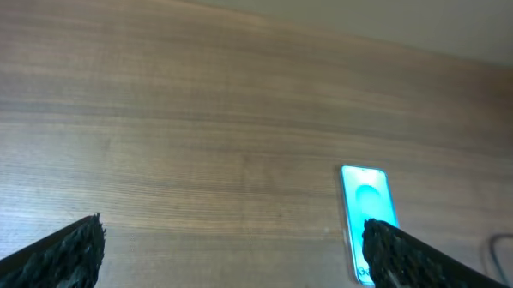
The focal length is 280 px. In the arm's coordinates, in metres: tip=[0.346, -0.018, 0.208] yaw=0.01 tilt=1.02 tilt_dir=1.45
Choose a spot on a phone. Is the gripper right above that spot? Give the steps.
Phone: at (367, 193)
Spot straight below the gripper: (190, 279)
Gap right in the picture ≈ 0.226 m
Gap up in the picture ≈ 0.108 m
Picture right, in the arm's axes = (cos(yaw), sin(yaw)) = (cos(0.01), sin(0.01)) = (1.000, 0.010)
Picture up, in the arm's axes = (-sin(yaw), cos(yaw)) = (-0.010, 1.000)
Move = gap right · picture right + gap up · picture up = 0.226 · (1.000, 0.010) + 0.108 · (-0.010, 1.000) = (0.225, 0.110) m
New position = tip + move = (0.346, -0.018) + (0.225, 0.110) = (0.571, 0.092) m
Length of the move = √(0.225² + 0.110²) = 0.250 m
Lined up (within 0.02 m)? 0.250 ≥ 0.02, so no
